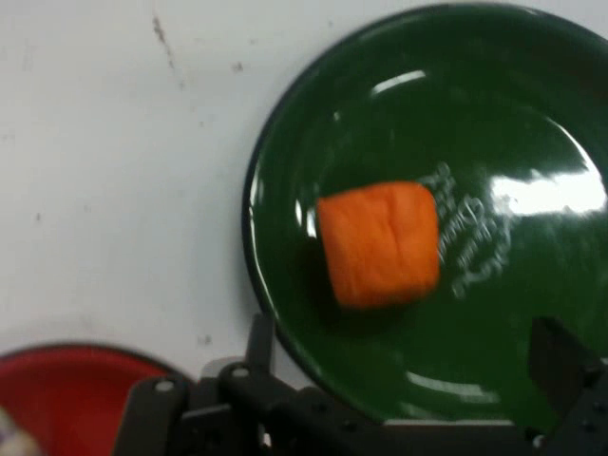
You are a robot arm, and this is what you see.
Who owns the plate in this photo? I can't tell from the photo.
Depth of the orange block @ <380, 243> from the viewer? 0.263 m
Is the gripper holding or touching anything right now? Nothing that I can see.
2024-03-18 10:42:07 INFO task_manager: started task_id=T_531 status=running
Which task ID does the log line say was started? T_531
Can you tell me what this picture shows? An orange block sits on a dark green plate on a scuffed white surface, with part of a red dish at the lower left and black gripper parts along the bottom edge.
